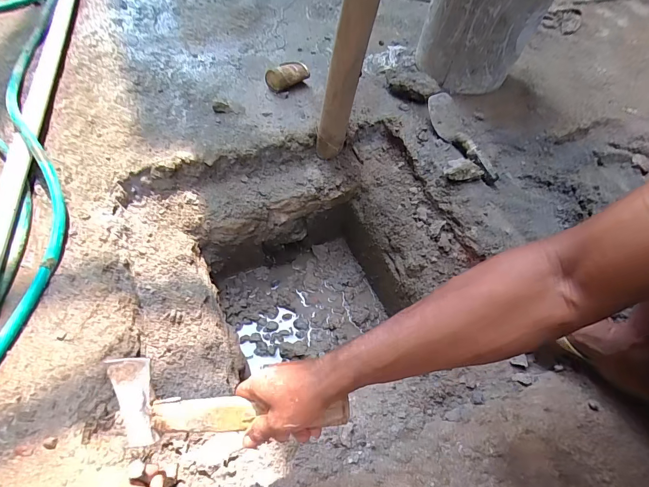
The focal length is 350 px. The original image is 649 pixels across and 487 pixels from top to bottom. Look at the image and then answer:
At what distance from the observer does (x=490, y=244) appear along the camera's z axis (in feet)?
2.27

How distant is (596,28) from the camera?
115.2cm

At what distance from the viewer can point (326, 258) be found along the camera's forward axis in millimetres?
984

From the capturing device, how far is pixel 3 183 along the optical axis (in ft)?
2.06

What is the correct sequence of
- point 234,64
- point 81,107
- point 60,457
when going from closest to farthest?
point 60,457 → point 81,107 → point 234,64

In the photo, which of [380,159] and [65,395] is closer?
[65,395]

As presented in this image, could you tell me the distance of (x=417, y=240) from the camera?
76.2cm

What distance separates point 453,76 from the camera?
36.89 inches

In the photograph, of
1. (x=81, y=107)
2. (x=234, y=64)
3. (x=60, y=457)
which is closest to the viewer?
(x=60, y=457)

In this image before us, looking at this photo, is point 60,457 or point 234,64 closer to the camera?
point 60,457

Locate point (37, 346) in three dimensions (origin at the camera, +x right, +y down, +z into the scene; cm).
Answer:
(-42.4, 15.2, 51.1)

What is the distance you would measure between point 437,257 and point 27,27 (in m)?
1.15

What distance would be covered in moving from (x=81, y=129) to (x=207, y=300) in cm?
46.1

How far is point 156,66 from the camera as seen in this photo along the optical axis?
866 mm

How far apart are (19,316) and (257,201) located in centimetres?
45.0

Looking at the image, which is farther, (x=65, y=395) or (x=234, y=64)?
(x=234, y=64)

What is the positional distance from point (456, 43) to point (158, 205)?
821mm

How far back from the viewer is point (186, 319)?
0.64m

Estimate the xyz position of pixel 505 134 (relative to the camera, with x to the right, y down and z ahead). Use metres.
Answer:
(0.464, -0.280, 0.885)

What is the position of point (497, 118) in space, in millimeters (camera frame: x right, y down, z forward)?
(463, -335, 922)

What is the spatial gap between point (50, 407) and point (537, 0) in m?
1.18

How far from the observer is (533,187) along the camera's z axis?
0.79 metres

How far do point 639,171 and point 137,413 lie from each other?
119.9 cm
